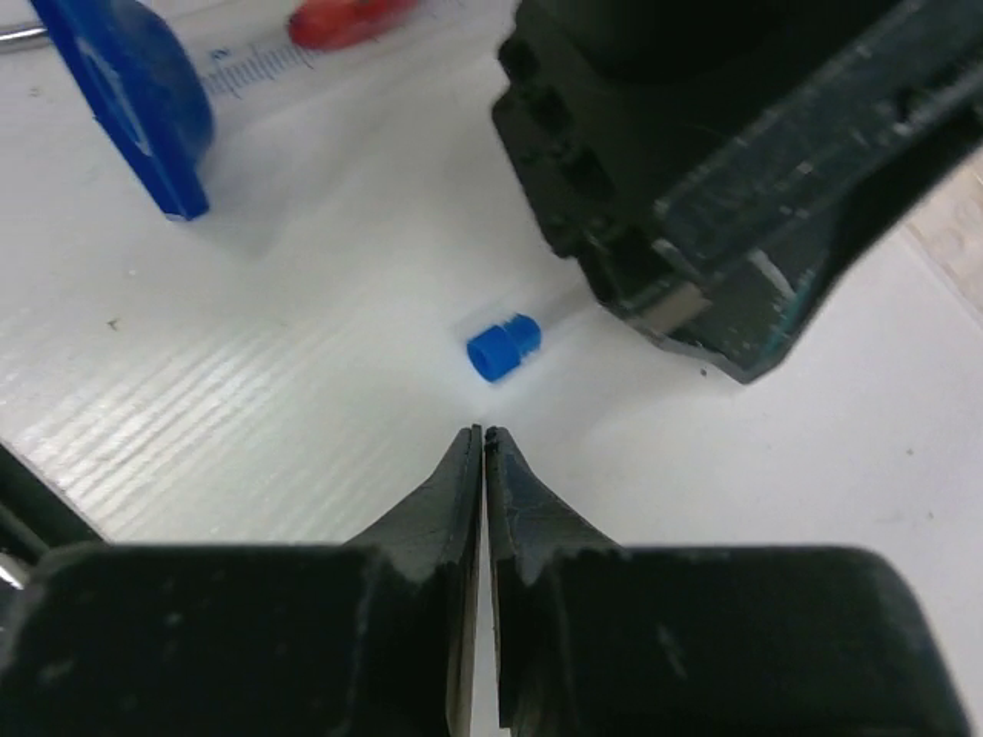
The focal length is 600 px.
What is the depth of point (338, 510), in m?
0.143
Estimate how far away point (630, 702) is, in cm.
3.0
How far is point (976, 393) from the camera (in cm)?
20.3
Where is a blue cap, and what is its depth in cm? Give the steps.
Location: (503, 346)
Endpoints: (474, 367), (538, 324)
Apparent size = √((538 − 474)² + (367 − 324)²) = 77 px
True size ≈ 2.0 cm
Depth = focal length × true size ÷ apparent size = 600 × 2.0 ÷ 77 = 15.6 cm
